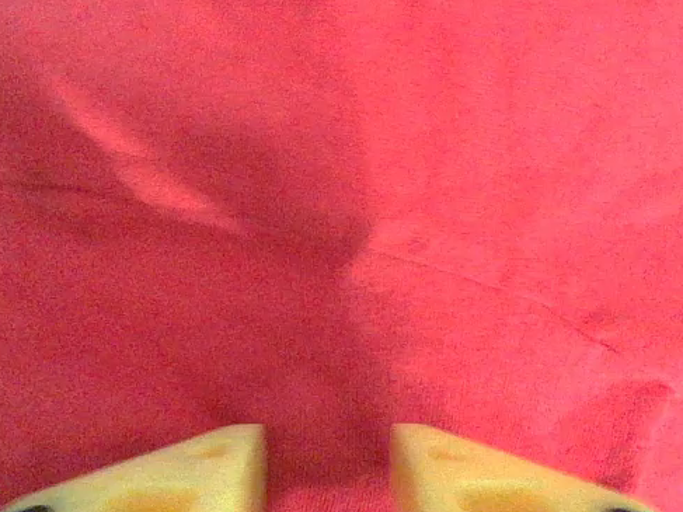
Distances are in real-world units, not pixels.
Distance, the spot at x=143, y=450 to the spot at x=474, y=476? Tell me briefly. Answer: Straight line: 5.5 cm.
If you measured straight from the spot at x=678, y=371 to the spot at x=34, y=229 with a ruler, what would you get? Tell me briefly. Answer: Looks like 13.0 cm.
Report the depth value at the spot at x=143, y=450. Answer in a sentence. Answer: Its depth is about 9.3 cm.
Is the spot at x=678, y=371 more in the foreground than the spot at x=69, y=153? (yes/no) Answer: no
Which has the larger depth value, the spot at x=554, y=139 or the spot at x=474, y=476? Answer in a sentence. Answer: I think the spot at x=554, y=139.
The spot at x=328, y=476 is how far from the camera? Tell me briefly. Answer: Approximately 10.2 cm.
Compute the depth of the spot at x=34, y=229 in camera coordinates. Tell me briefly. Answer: 8.7 cm or so.
